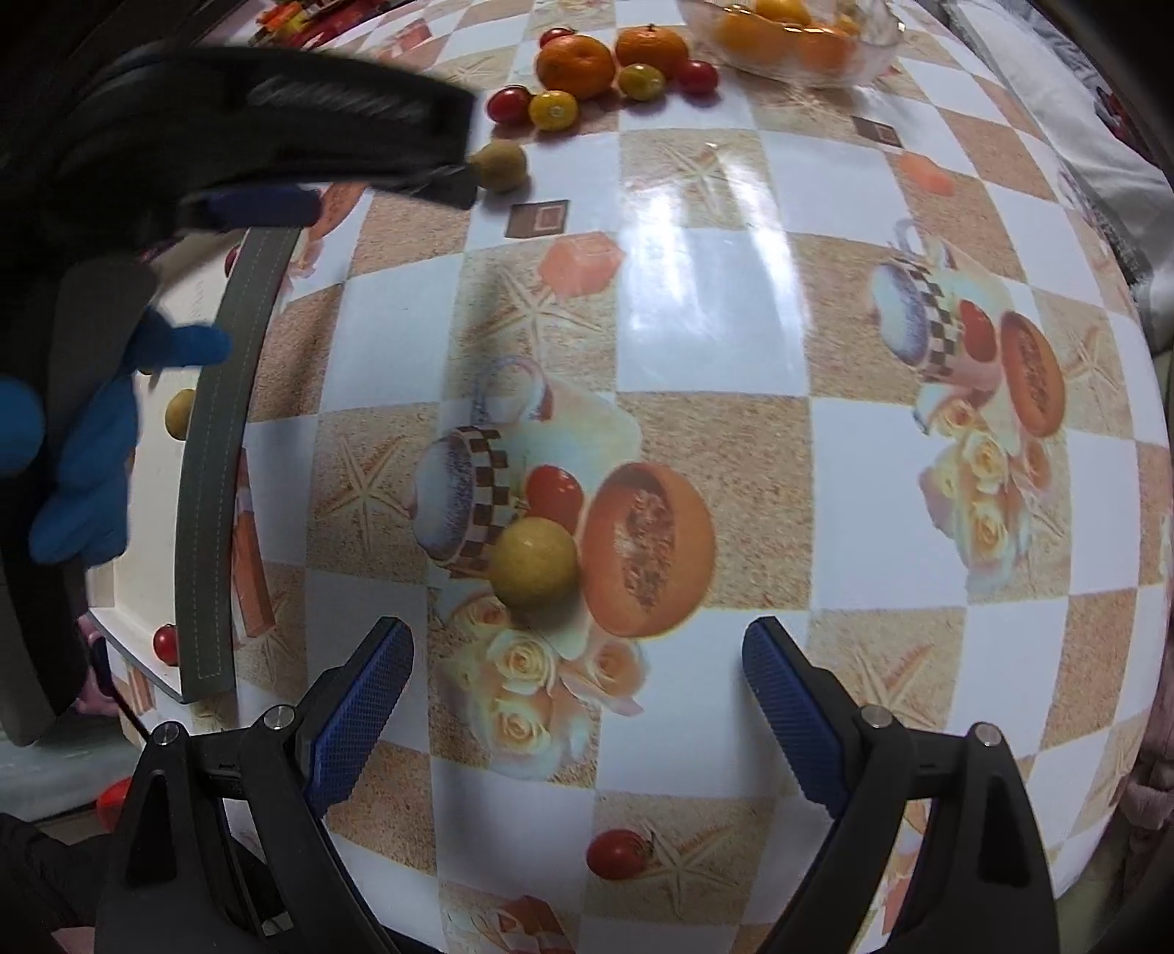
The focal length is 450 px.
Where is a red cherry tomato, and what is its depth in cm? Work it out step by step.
Location: (552, 492)
Endpoints: (526, 483), (581, 508)
Size in pixels = √((581 − 526)² + (508 − 483)²) = 60 px
Actual size ≈ 2.0 cm
Depth = focal length × actual size / size in pixels = 450 × 2.0 / 60 = 15.0 cm
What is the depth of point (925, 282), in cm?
11.8
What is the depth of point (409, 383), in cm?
16.1
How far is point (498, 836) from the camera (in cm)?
13.7
